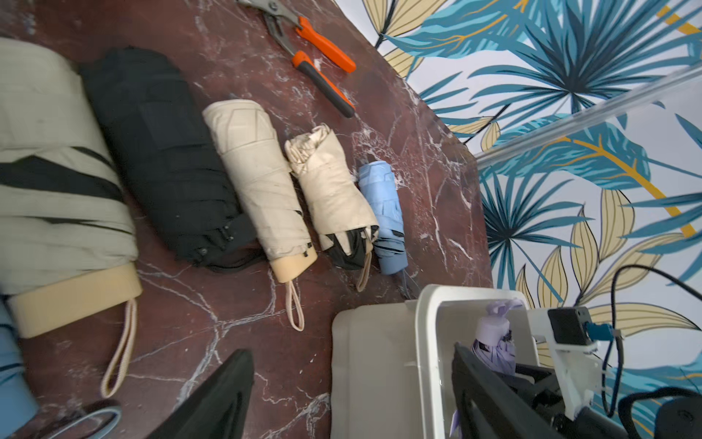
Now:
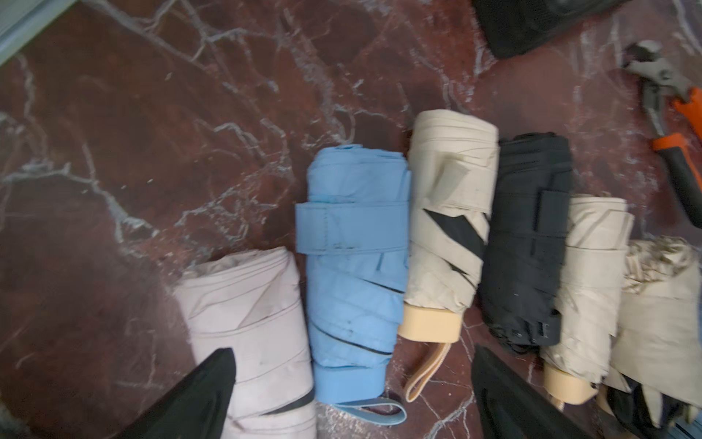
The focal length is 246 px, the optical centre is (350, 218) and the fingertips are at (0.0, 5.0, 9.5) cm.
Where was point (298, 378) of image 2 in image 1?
out of view
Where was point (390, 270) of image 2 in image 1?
out of view
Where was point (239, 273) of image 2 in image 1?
out of view
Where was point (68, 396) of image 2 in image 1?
out of view
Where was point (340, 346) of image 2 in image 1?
out of view
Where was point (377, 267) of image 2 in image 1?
out of view
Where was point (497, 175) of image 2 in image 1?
[89, 105]
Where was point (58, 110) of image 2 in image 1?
out of view
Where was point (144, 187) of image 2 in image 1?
out of view
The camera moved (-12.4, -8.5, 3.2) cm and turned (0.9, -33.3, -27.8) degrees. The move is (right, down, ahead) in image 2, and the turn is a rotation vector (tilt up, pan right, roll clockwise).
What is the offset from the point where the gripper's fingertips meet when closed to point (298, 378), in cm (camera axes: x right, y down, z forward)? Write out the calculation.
In image 1: out of view, so can't triangulate
Depth by eye ≈ 15.3 cm
Right of the camera ≈ -3.3 cm
Down from the camera ≈ 9.3 cm
Offset = (right, down, depth) - fingertips = (-3.3, 9.3, 15.3) - (0.0, 5.0, 9.5) = (-3.3, 4.3, 5.8) cm
Is that point where the fingertips would close? no
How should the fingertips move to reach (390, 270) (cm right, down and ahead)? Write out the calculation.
In image 1: out of view, so can't triangulate
Depth by eye ≈ 16.1 cm
Right of the camera ≈ 2.6 cm
Down from the camera ≈ 3.2 cm
Offset = (right, down, depth) - fingertips = (2.6, 3.2, 16.1) - (0.0, 5.0, 9.5) = (2.6, -1.8, 6.6) cm
Is that point where the fingertips would close? no
